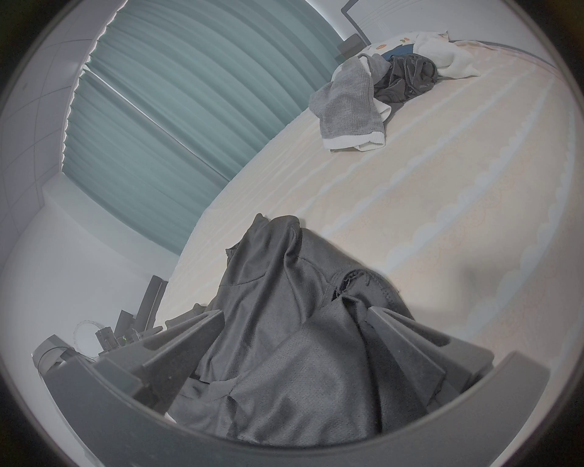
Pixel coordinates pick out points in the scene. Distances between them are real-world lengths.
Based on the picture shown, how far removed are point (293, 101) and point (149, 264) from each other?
266.7cm

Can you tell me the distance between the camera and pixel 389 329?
65mm

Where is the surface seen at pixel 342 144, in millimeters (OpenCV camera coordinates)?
(92, -162, 257)

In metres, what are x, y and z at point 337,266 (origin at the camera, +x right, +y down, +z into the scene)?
(0.043, 0.032, 0.146)

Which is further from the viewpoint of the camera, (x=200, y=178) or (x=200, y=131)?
(x=200, y=178)

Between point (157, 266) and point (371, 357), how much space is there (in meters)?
2.727

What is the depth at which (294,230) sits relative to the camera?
21.0 centimetres

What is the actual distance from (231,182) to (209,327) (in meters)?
1.251

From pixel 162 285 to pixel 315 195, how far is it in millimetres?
2526

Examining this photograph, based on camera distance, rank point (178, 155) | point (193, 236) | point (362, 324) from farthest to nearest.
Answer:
point (178, 155), point (193, 236), point (362, 324)

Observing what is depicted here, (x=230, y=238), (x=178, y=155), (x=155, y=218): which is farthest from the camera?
(x=155, y=218)

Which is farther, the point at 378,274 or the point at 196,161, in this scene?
the point at 196,161

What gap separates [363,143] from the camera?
0.223 meters

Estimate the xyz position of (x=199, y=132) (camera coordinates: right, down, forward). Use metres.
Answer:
(-0.844, -0.918, 1.153)

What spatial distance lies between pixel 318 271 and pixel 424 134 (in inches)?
9.44

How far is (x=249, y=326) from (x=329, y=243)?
144 millimetres

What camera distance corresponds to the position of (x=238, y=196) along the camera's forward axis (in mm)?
646

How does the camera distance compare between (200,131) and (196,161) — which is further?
(196,161)

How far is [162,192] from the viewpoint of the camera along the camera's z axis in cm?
148.2

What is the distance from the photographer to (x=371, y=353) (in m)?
0.088

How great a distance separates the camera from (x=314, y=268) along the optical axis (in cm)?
16.5

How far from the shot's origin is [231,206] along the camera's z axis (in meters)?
0.638

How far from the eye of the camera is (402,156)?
17.1 cm
